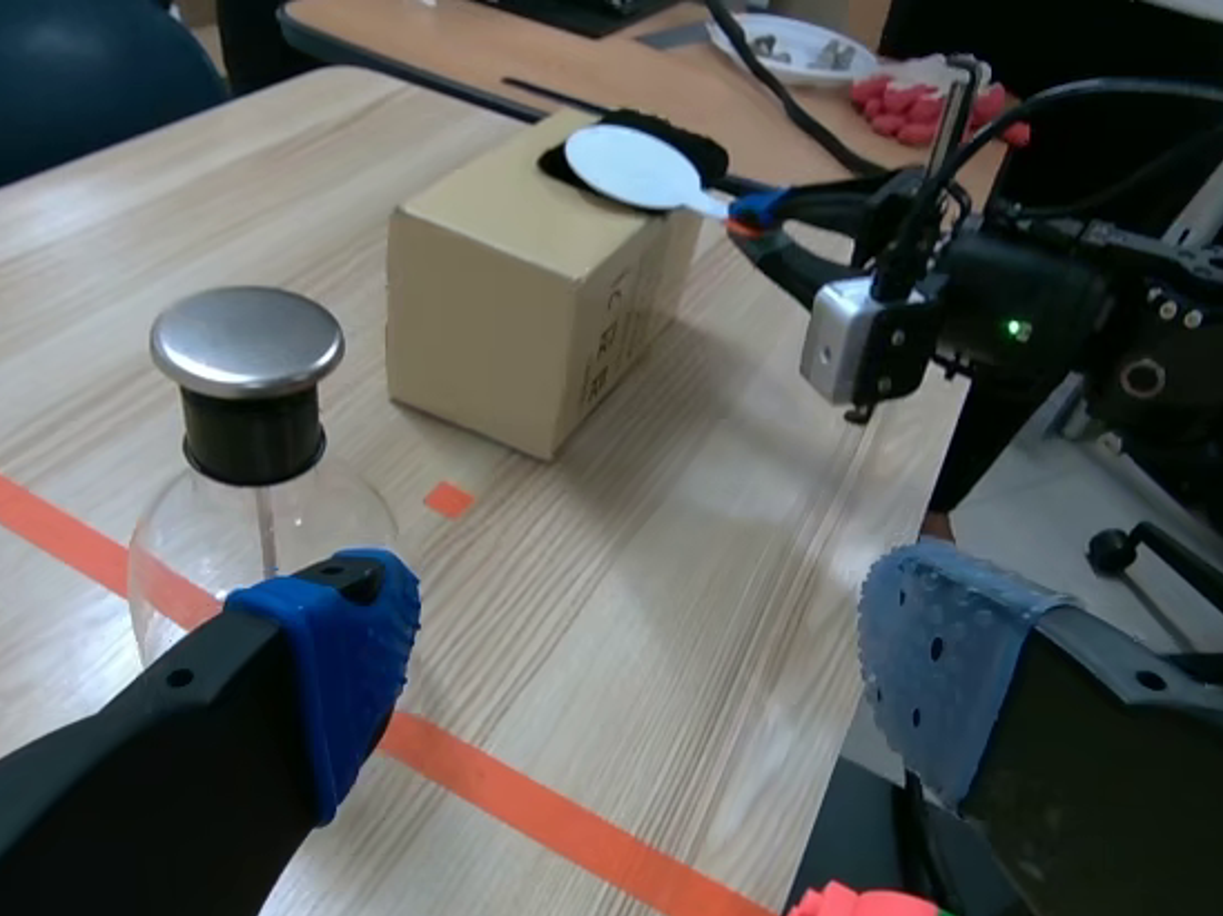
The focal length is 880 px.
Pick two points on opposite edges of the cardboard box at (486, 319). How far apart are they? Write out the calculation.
Real size ~ 13.6 cm
Opposite edges: (411, 405), (596, 196)
Size in pixels = sqrt((596 - 411)**2 + (405 - 196)**2) = 279 px
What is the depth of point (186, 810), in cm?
8.5
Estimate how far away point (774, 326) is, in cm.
56.2
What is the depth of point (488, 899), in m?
0.29
